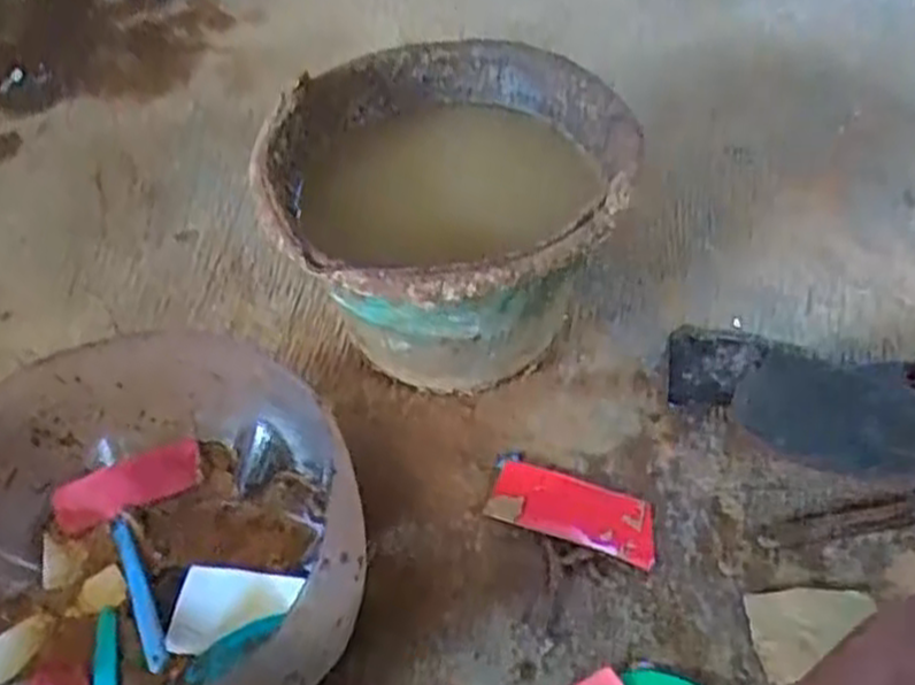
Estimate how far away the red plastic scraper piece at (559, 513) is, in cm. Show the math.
Opposite edges: (494, 484), (654, 539)
Physical span ≈ 11.2 cm
Span in the image = √((654 - 494)² + (539 - 484)²) = 169 px
Focal length ≈ 910 px
Depth = focal length × physical span / span in the image = 910 × 11.2 / 169 = 60.3 cm
